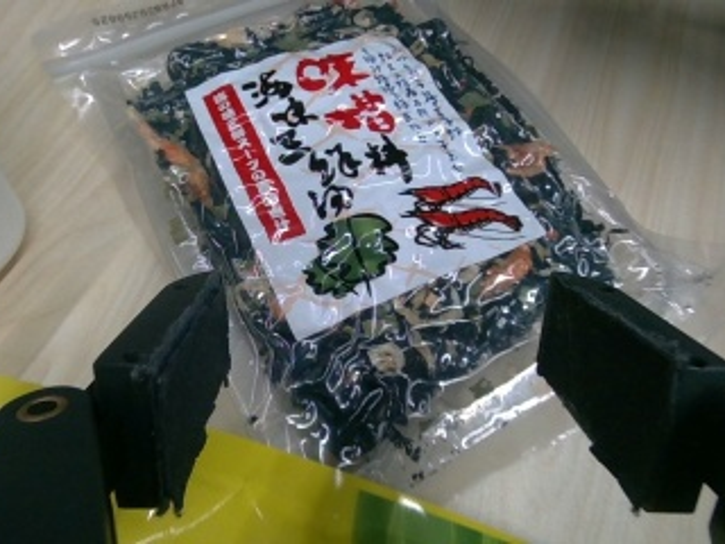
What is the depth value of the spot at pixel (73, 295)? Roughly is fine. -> Close to 166 mm.
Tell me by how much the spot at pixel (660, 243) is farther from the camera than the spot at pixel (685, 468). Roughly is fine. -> 129 mm farther.
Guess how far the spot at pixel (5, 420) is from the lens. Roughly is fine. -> Around 60 mm.
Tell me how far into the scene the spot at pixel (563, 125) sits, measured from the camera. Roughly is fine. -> Around 225 mm.
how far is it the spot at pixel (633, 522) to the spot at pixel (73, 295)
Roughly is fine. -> approx 196 mm
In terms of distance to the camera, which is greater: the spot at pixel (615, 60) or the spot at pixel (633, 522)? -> Probably the spot at pixel (615, 60).
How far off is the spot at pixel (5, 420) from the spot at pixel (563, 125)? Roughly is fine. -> Best guess: 230 mm.
